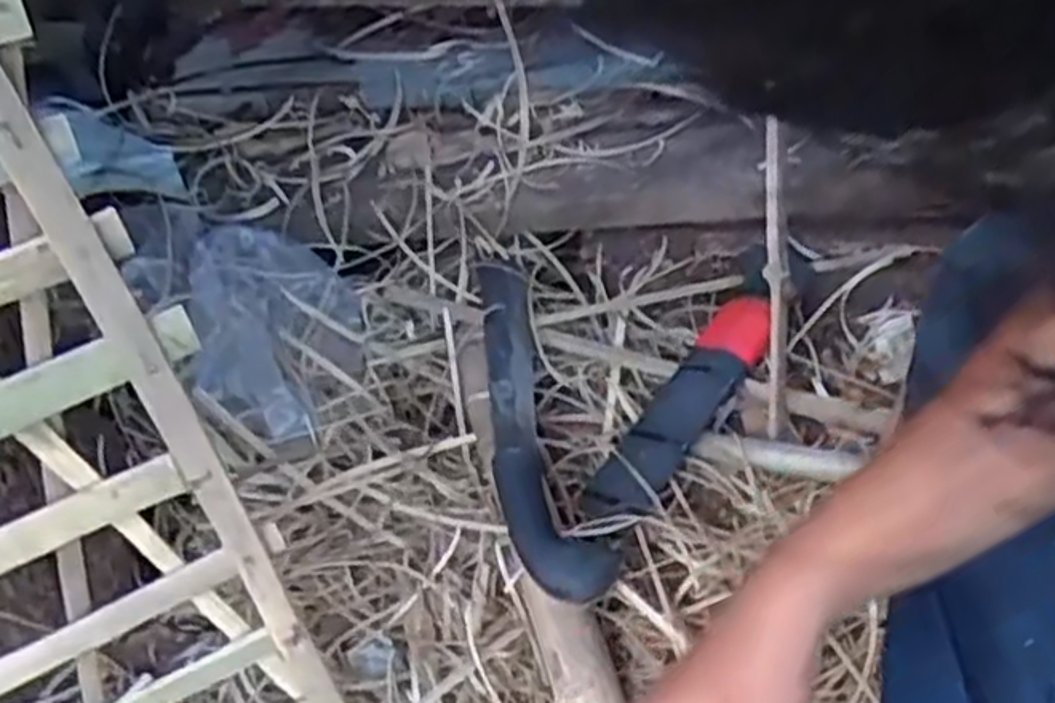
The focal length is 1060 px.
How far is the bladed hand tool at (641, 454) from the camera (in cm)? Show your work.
Opposite edges: (525, 281), (525, 571)
True span across the view ≈ 24.0 cm
Span in pixels = 571 - 281 = 290 px
Depth = focal length · true span / span in pixels = 1060 · 24.0 / 290 = 87.7 cm
